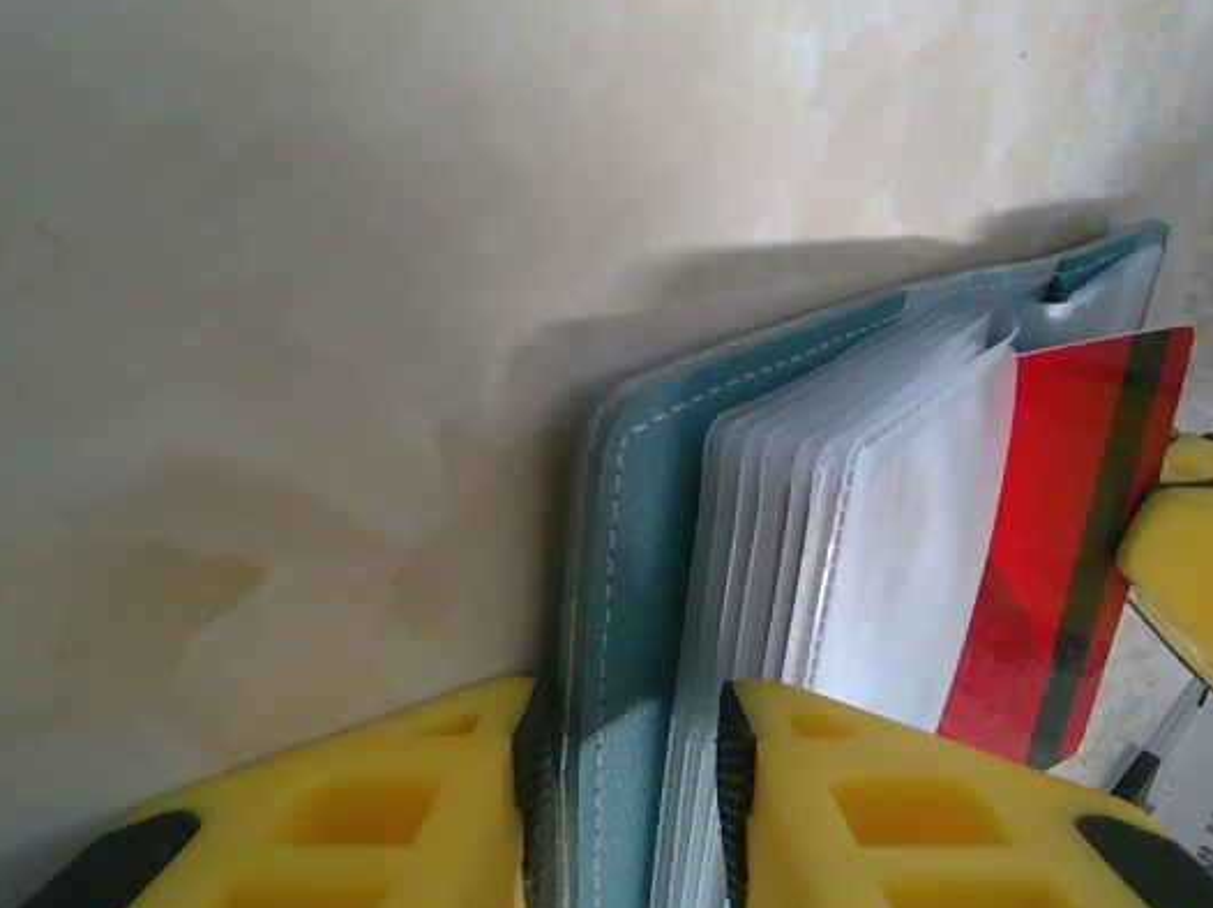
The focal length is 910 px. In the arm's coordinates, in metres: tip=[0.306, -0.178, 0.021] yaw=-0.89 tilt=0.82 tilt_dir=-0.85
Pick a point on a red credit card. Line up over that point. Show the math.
Red credit card: at (1096, 404)
Where the gripper would land: (634, 720)
Gap right in the image ≈ 0.085 m
Gap up in the image ≈ 0.012 m
Image right, in the arm's axes = (cos(yaw), sin(yaw)) = (cos(-0.89), sin(-0.89)) = (0.629, -0.777)
Image up, in the arm's axes = (-sin(yaw), cos(yaw)) = (0.777, 0.629)
Move = gap right × image right + gap up × image up = 0.085 × (0.629, -0.777) + 0.012 × (0.777, 0.629) = (0.063, -0.058) m
Goal = tip + move = (0.306, -0.178) + (0.063, -0.058) = (0.369, -0.236) m
Length of the move = √(0.063² + (-0.058)²) = 0.086 m
Lined up before moving (within 0.02 m)? 0.086 ≥ 0.02, so no
